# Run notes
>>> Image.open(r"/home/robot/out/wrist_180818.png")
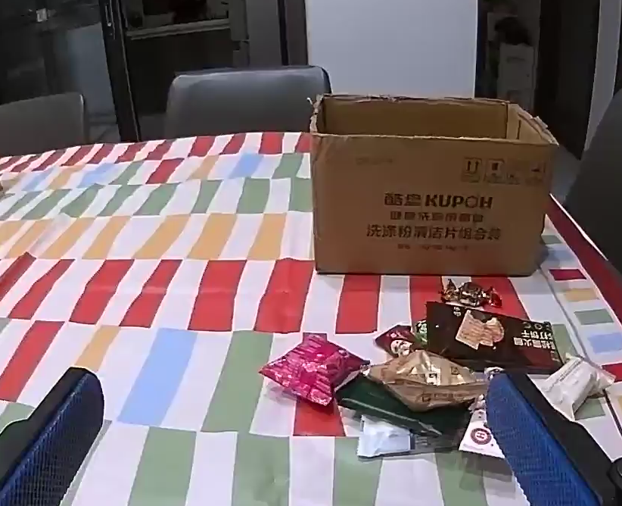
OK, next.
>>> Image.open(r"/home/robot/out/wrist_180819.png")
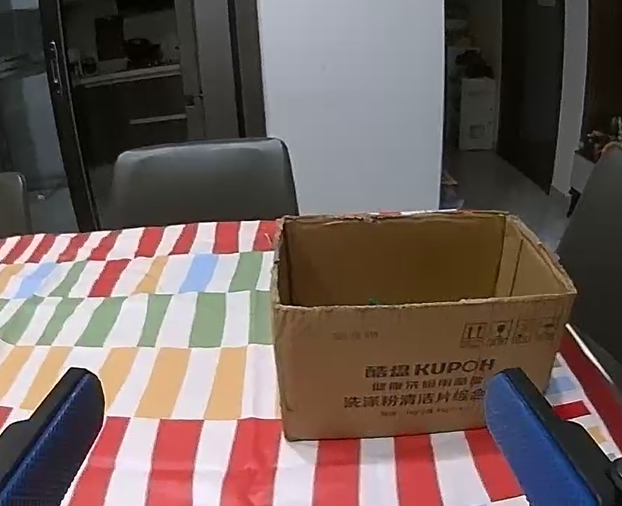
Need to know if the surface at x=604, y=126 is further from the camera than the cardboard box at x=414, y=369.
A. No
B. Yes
B. Yes

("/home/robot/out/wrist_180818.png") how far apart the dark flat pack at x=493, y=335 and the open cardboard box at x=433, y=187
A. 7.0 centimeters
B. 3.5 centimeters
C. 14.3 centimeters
C. 14.3 centimeters

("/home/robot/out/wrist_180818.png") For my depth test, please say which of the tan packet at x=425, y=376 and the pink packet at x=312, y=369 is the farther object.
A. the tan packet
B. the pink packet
B. the pink packet

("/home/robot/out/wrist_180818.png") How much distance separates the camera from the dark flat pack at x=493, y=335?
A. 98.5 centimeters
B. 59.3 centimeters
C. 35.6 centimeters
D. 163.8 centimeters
C. 35.6 centimeters

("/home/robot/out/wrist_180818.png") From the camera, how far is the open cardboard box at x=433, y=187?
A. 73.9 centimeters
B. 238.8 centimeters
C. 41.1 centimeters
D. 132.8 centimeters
C. 41.1 centimeters

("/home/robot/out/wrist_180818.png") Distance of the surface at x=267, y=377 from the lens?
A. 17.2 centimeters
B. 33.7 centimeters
B. 33.7 centimeters

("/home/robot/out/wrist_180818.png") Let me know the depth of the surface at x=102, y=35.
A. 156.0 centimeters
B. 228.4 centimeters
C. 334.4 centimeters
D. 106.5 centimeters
A. 156.0 centimeters

